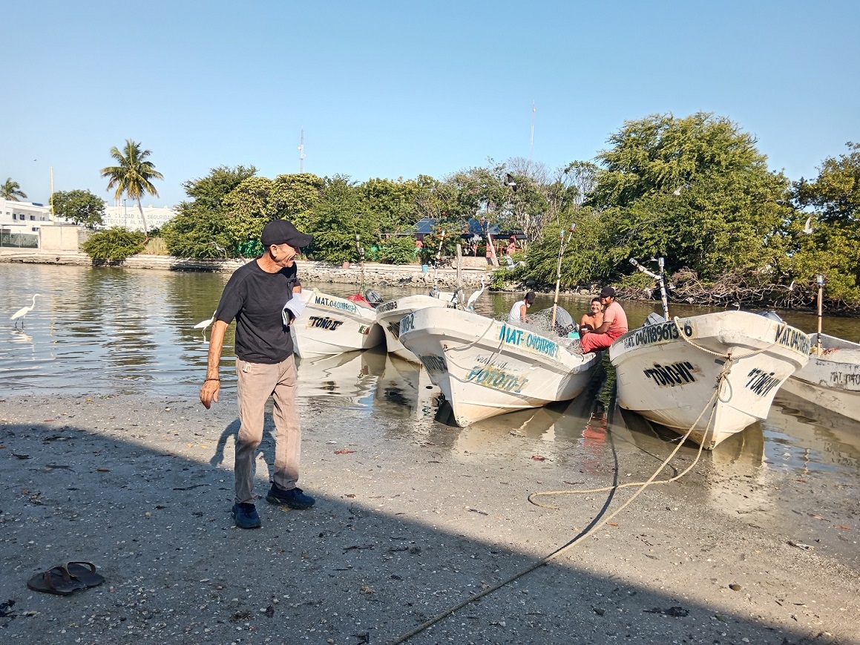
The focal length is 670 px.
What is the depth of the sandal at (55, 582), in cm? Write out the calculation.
Opposite edges: (27, 582), (84, 586)
True span ≈ 25.4 cm
Span in pixels = √((84 − 27)² + (586 − 582)²) = 57 px
Distance = focal length × true span ÷ span in pixels = 670 × 25.4 ÷ 57 = 298.6 cm
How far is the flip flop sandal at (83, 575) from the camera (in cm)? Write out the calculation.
Opposite edges: (70, 561), (101, 584)
True span ≈ 17.2 cm
Span in pixels = √((101 − 70)² + (584 − 561)²) = 39 px
Distance = focal length × true span ÷ span in pixels = 670 × 17.2 ÷ 39 = 295.5 cm
